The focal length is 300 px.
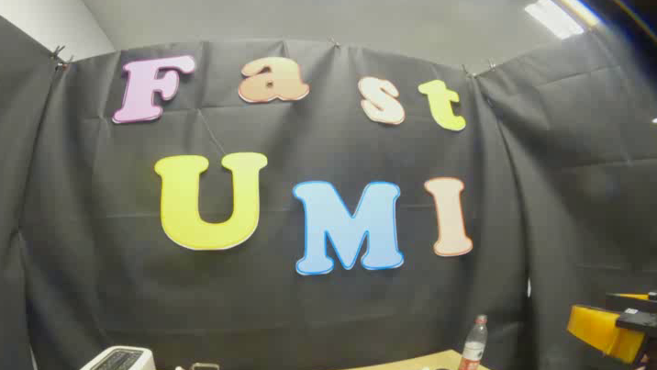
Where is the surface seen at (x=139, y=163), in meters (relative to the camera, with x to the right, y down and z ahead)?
(-0.606, -0.106, 0.818)

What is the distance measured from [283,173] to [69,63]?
116.4 cm

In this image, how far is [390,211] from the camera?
1.023 meters

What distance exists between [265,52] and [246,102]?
305 mm

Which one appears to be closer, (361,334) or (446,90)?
(361,334)

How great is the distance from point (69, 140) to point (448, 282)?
1565mm

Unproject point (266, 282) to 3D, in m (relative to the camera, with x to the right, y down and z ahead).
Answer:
(-0.184, 0.337, 0.836)

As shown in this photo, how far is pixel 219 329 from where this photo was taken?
0.753 m

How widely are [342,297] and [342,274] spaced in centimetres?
8.3

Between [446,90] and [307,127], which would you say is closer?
[307,127]

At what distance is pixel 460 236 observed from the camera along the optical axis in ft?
3.589

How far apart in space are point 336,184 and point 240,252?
1.329 ft

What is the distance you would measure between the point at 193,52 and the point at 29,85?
711mm

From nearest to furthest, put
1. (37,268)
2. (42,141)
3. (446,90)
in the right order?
(37,268) < (42,141) < (446,90)

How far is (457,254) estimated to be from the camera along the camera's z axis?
1.070m

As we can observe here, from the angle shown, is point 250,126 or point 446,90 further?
point 446,90

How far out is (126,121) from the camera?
0.844 metres

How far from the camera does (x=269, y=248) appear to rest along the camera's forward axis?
2.845ft

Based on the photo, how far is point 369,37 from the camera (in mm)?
2103

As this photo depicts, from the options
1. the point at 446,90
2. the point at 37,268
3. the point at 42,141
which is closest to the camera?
the point at 37,268

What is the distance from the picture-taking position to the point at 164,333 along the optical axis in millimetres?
693

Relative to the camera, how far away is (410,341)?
3.041 feet

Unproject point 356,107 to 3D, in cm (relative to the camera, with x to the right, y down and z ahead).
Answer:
(12.0, -33.8, 110.3)
